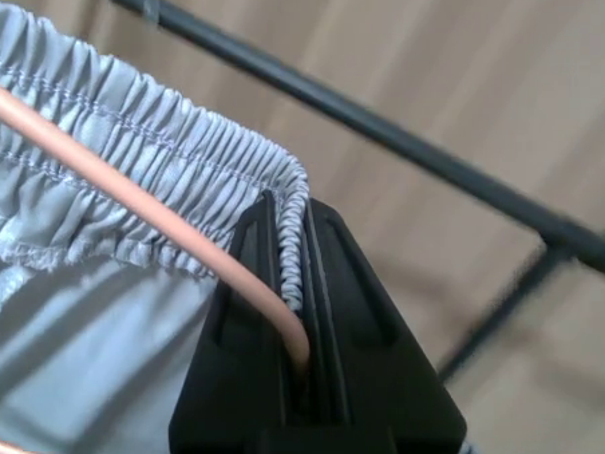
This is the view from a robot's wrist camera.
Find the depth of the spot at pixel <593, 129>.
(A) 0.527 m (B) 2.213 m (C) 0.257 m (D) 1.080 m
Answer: A
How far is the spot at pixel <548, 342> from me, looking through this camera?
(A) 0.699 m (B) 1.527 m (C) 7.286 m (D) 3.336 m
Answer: A
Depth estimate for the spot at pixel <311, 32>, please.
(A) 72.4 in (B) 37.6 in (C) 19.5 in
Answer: C
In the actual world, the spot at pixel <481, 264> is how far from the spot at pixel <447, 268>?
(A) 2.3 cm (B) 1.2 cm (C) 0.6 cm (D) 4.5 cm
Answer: D
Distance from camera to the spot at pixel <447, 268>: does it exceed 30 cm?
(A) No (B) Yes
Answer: B
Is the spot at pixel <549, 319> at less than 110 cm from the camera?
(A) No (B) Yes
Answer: B
